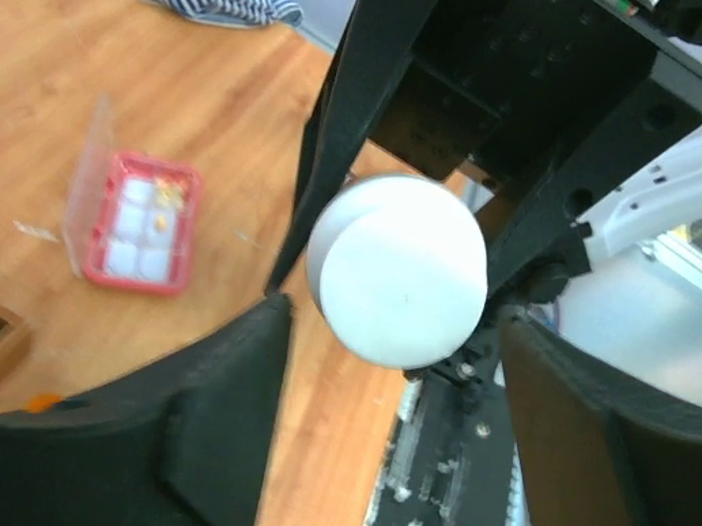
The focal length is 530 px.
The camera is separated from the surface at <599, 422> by 0.08 m.
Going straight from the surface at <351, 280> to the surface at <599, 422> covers 0.06 m.
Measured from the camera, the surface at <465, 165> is 0.21 m away.
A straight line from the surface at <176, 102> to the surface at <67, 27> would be 0.11 m long.
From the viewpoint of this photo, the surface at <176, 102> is 0.49 m away.
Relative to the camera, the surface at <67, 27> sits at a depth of 0.48 m.
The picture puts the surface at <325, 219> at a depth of 0.14 m.
